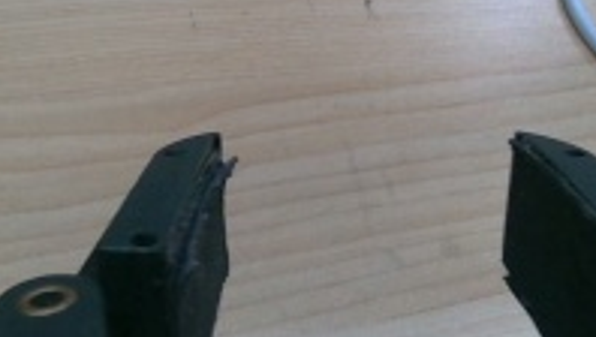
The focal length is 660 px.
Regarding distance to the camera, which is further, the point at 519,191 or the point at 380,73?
the point at 380,73

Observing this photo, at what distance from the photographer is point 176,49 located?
21.8 centimetres

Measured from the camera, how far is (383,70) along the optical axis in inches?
8.57

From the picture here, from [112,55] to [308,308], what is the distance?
0.107 meters

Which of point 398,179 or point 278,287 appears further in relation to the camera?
point 398,179

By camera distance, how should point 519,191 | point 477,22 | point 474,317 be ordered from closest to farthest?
point 519,191, point 474,317, point 477,22

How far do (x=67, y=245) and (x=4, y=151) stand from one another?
3.9 cm

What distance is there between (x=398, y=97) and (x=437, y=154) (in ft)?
0.080

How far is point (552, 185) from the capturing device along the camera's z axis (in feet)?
0.294

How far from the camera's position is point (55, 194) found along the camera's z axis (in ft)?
0.601

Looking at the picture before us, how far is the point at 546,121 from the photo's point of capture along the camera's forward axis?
0.686ft

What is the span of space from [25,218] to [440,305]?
114mm

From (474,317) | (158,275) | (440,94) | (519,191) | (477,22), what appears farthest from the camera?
(477,22)

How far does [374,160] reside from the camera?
7.73 inches

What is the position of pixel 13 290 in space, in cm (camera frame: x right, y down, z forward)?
(-3.1, 1.3, 7.0)

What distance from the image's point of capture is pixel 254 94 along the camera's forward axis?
0.685 ft

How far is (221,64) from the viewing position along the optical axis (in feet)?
0.706

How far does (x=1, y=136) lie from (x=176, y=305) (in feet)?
0.467

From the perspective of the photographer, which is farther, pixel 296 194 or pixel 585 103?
pixel 585 103

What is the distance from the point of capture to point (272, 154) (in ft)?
0.642

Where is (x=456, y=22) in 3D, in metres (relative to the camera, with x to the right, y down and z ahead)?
(0.057, -0.053, 0.233)

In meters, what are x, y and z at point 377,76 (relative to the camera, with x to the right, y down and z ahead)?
(0.026, -0.031, 0.216)
